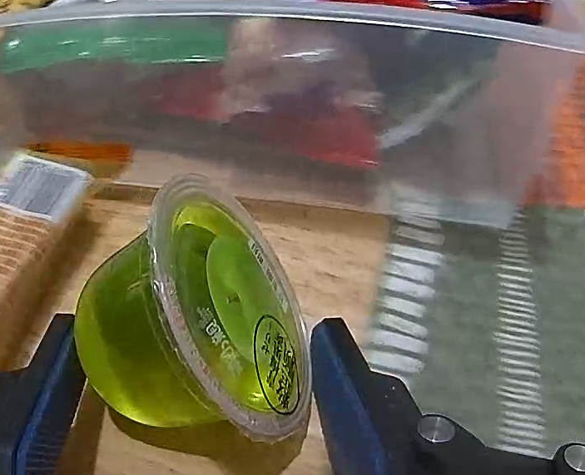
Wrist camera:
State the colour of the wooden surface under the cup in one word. Brown
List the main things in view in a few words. Jelly cup, gripper fingers, clear plastic bin, wrapped snack, wooden surface, striped fabric
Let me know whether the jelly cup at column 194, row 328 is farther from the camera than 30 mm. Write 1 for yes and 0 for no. 1
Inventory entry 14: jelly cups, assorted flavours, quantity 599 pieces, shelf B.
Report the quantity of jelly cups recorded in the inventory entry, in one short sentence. The recorded quantity is 599 pieces.
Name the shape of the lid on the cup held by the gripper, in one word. Round
